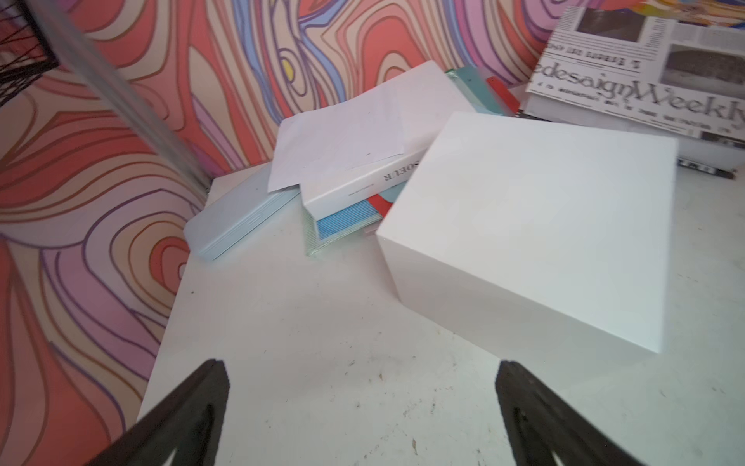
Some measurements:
Would the hand remain short of the pale blue case at pixel 242,218 following a 0.5 m forward move along its axis?
A) No
B) Yes
=> A
Would the gripper have to move left or right to meet the pale blue case at pixel 242,218?
A) right
B) left
=> B
